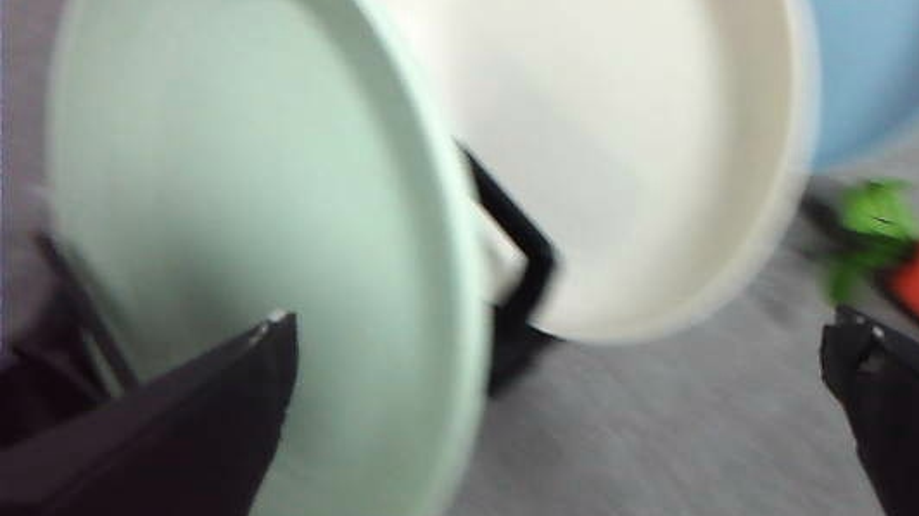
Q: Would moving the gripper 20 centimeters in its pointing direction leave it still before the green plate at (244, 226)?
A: nope
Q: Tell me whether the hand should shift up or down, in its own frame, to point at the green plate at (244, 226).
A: down
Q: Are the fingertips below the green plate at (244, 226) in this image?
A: yep
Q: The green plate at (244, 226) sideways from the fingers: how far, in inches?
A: left: 4.0 inches
